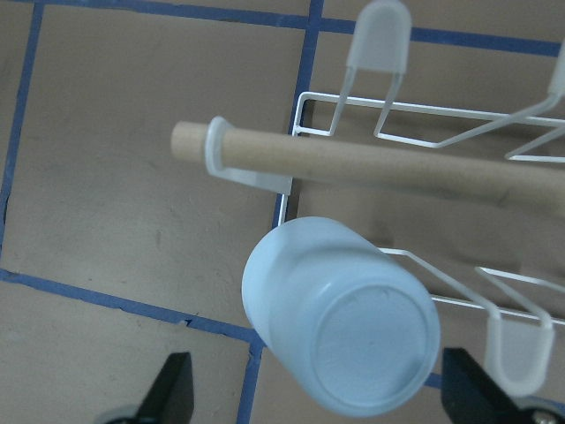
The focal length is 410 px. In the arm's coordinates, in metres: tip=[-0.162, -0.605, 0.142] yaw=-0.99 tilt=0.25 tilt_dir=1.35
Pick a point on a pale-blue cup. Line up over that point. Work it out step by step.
Pale-blue cup: at (340, 317)
Spot straight below the gripper: (315, 362)
Offset right in the picture ≈ 0.011 m
Offset up in the picture ≈ 0.021 m
Picture right, in the arm's axes = (cos(yaw), sin(yaw)) = (cos(-0.99), sin(-0.99)) = (0.549, -0.836)
Picture up, in the arm's axes = (-sin(yaw), cos(yaw)) = (0.836, 0.549)
Move = offset right × picture right + offset up × picture up = 0.011 × (0.549, -0.836) + 0.021 × (0.836, 0.549) = (0.024, 0.002) m
Target = tip + move = (-0.162, -0.605) + (0.024, 0.002) = (-0.138, -0.603) m
Length of the move = √(0.024² + 0.002²) = 0.024 m
Lined up before moving (within 0.02 m)? 0.024 ≥ 0.02, so no
